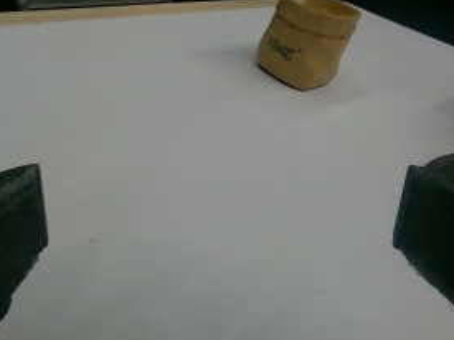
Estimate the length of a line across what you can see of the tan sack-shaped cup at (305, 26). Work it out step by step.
Physical size ≈ 7.6 cm
Edge pixels: (274, 13), (347, 44)
Size in the image = sqrt((347 - 274)^2 + (44 - 13)^2) = 79 px
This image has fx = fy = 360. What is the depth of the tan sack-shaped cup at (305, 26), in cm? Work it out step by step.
Depth = focal length * physical size / size in the image = 360 * 7.6 / 79 = 34.6 cm
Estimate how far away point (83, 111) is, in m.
0.276
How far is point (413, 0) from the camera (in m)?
1.157
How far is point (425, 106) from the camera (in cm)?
38.1
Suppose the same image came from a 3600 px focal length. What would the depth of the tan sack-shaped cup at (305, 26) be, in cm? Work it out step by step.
Depth = focal length * physical size / size in the image = 3600 * 7.6 / 79 = 346.3 cm
